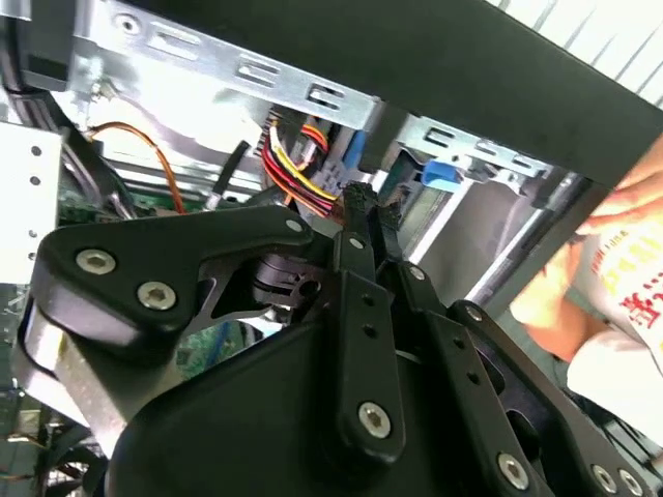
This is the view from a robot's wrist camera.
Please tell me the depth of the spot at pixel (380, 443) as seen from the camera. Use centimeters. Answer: It's roughly 6.1 cm from the lens.
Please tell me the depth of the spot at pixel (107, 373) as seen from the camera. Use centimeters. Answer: It's roughly 6.8 cm from the lens.
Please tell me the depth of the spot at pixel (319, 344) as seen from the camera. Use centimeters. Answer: It's roughly 8.4 cm from the lens.
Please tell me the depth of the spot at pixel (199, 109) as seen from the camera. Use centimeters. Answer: It's roughly 28.0 cm from the lens.
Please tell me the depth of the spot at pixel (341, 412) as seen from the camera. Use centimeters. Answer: It's roughly 6.3 cm from the lens.
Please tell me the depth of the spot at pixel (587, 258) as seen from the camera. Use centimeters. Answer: It's roughly 66.1 cm from the lens.
